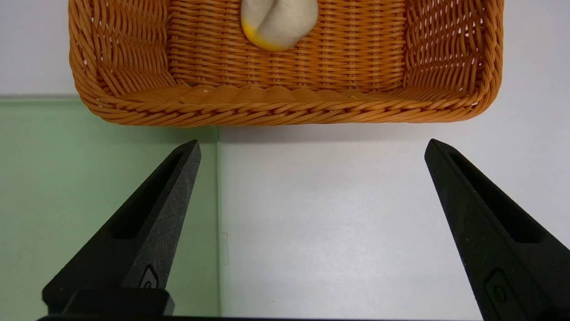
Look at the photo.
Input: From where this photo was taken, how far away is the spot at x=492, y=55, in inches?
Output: The depth is 8.0 in.
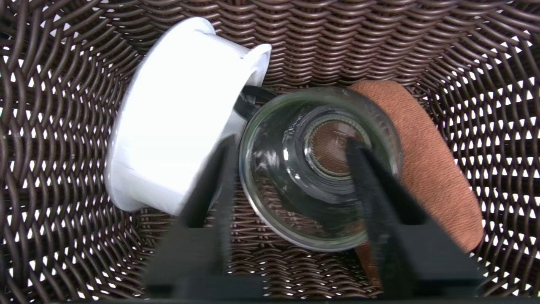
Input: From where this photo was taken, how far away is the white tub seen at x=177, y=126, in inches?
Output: The depth is 4.4 in.
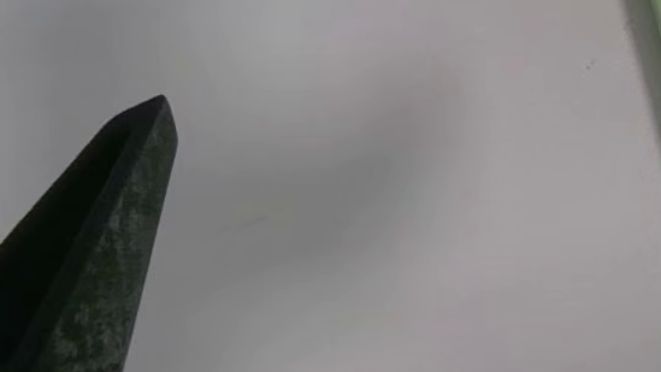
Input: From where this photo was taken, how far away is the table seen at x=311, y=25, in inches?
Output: The depth is 10.7 in.
